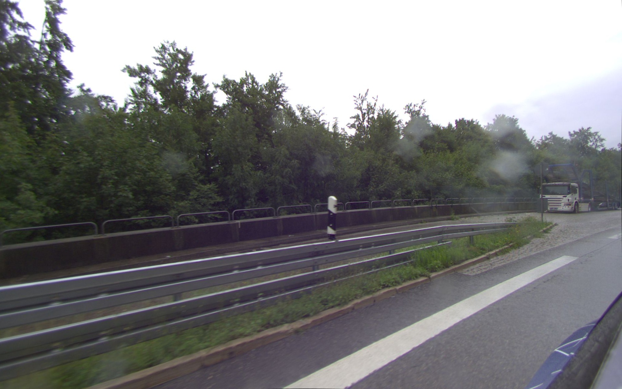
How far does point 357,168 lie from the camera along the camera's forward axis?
2213cm

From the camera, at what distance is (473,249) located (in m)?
7.79

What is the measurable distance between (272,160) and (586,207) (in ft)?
96.1

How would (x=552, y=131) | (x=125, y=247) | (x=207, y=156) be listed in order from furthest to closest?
(x=552, y=131) > (x=207, y=156) > (x=125, y=247)

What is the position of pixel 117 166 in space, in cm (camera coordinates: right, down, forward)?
(-800, -100, 1356)

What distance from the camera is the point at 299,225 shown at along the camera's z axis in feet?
44.4

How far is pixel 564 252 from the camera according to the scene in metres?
8.34

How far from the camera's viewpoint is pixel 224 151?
20370 mm

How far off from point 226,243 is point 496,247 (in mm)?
8239

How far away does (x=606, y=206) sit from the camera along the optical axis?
32467 mm

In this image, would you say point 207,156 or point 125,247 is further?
point 207,156

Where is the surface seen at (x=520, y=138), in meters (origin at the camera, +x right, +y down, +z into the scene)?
(39.27, -9.18, 59.12)

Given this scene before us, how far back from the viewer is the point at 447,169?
102ft

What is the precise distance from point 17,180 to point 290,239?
10.0 m

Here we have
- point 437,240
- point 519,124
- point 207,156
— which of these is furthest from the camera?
point 519,124

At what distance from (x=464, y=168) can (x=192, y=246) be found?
2814 centimetres

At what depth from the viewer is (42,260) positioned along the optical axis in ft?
26.3

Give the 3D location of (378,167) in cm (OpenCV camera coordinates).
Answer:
(532, -166, 2389)

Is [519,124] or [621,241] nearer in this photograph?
[621,241]

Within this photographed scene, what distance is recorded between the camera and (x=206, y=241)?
10.9 m

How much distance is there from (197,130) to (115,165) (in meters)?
9.89

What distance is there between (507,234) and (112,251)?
11.8 meters
